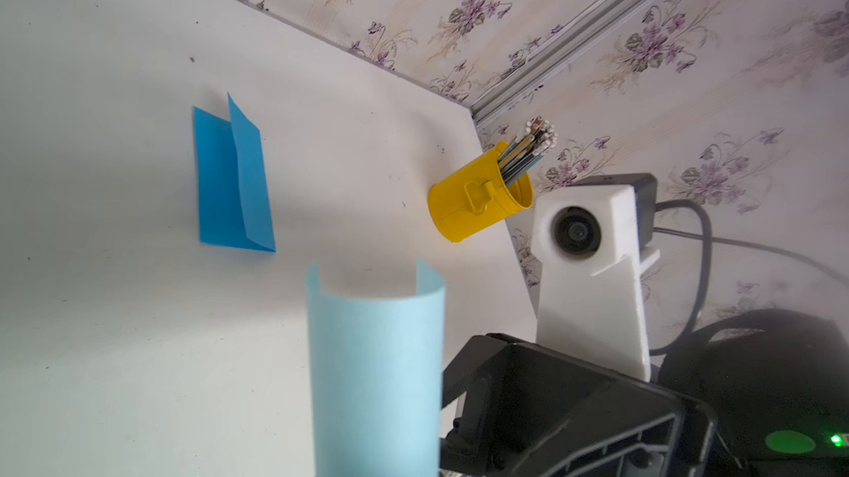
Operator: how wide the blue paper at pixel (x=233, y=197) is?
Robot: Approximately 0.058 metres
Operator: The blue paper at pixel (x=233, y=197) — how long is it?
Robot: Approximately 0.120 metres
Operator: From this vantage point, how far off is the yellow pencil bucket at pixel (x=471, y=201)?
Robot: Approximately 0.471 metres
